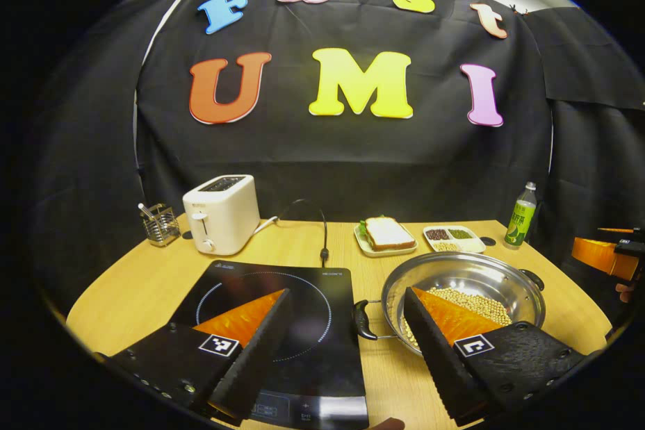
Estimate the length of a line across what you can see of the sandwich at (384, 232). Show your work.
Real span ≈ 10.6 cm
Edges: (363, 234), (407, 231)
Span in pixels = √((407 - 363)² + (234 - 231)²) = 44 px
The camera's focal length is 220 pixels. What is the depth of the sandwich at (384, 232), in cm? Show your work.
Distance from the camera = focal length × real span / span in pixels = 220 × 10.6 / 44 = 53.0 cm
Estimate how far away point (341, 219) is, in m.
0.748
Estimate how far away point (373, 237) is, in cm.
49.9
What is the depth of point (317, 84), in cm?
62.2
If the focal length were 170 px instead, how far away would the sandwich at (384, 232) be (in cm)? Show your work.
Distance from the camera = focal length × real span / span in pixels = 170 × 10.6 / 44 = 41.0 cm
